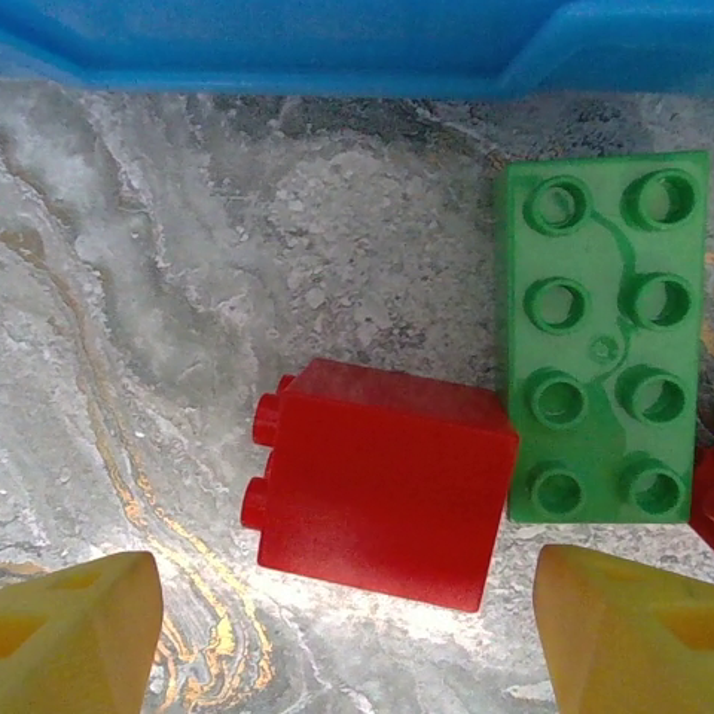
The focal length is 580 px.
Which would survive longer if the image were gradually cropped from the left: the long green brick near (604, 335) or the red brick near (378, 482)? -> the long green brick
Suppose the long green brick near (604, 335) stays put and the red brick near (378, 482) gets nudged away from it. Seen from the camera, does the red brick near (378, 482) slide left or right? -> left
